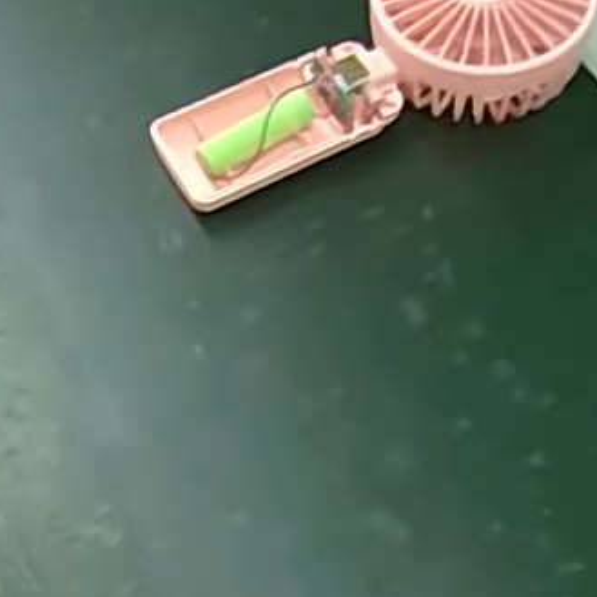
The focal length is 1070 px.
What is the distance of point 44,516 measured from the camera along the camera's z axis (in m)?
0.347

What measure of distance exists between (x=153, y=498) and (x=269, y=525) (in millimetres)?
40

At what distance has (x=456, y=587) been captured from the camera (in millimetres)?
341

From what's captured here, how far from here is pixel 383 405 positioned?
37.5 centimetres

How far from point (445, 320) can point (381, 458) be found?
0.207 ft

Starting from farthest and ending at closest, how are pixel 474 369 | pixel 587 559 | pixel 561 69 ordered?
1. pixel 561 69
2. pixel 474 369
3. pixel 587 559

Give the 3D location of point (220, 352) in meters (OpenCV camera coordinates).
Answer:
(-0.028, 0.020, 0.384)

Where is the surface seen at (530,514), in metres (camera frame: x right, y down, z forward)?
(0.077, 0.072, 0.356)

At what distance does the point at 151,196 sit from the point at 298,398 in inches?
4.07

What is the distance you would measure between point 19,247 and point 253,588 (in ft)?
0.522

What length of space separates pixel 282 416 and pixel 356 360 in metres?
0.035

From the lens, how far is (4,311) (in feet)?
1.271

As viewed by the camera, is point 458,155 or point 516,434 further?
point 458,155

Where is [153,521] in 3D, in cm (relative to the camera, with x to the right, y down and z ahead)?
(-4.8, 7.4, 35.0)

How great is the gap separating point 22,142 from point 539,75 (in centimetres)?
20.8

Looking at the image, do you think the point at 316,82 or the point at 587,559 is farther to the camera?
the point at 316,82

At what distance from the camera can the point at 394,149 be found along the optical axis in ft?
1.439

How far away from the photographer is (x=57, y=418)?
1.203ft

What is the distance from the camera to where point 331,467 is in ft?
1.185

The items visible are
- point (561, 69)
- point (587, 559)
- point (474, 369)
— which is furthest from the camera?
point (561, 69)

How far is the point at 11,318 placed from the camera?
15.18 inches

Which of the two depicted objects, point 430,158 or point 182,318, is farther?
point 430,158

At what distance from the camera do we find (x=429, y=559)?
34.6 centimetres
